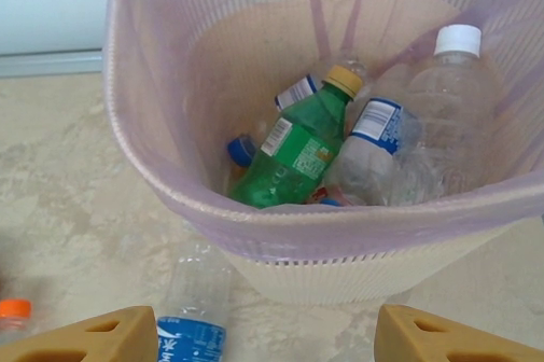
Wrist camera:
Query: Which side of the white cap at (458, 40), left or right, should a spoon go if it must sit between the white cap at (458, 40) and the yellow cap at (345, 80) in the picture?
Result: Left
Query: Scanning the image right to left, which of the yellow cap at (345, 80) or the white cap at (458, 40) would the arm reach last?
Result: The yellow cap
